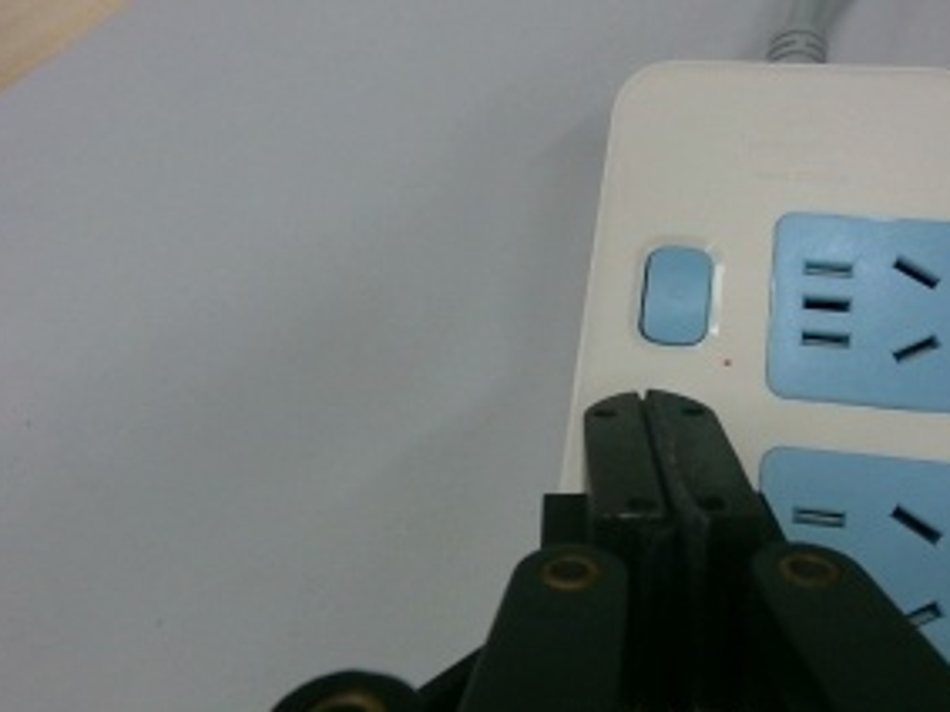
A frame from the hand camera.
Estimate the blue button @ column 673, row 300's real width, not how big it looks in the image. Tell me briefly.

Around 12 millimetres, I'd say.

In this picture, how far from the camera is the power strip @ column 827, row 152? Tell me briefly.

Somewhere near 133 millimetres.

